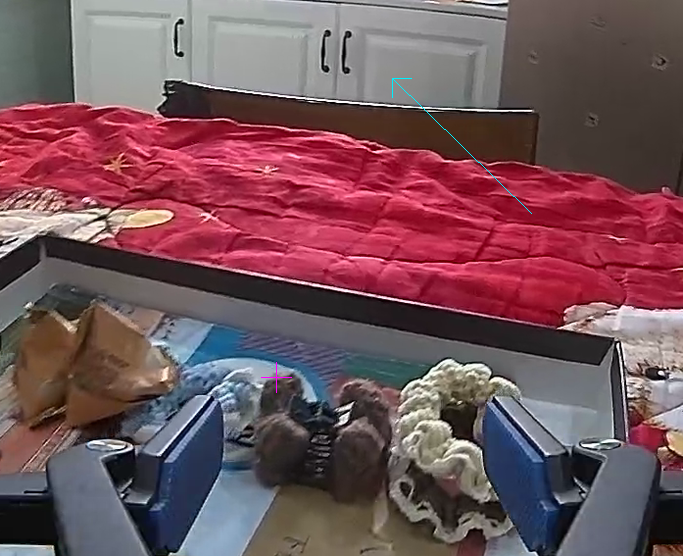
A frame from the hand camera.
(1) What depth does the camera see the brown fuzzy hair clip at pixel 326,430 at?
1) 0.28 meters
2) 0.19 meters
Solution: 1
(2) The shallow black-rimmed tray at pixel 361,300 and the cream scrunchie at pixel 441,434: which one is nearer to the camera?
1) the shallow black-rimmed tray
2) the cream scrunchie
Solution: 2
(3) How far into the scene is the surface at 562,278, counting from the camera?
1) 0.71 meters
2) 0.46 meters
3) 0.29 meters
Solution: 2
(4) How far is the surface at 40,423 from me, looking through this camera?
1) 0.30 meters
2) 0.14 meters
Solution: 1
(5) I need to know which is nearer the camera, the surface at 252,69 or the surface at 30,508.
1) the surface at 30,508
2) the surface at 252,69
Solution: 1
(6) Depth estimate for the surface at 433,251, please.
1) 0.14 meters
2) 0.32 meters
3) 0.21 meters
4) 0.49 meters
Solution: 4
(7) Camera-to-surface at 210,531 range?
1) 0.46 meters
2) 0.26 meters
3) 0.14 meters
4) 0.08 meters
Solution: 2
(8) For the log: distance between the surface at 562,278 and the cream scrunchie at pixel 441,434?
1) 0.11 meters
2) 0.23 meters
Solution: 2
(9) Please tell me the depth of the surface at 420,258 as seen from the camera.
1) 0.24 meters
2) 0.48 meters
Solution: 2
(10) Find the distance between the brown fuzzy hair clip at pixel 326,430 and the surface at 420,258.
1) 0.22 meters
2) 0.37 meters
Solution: 1
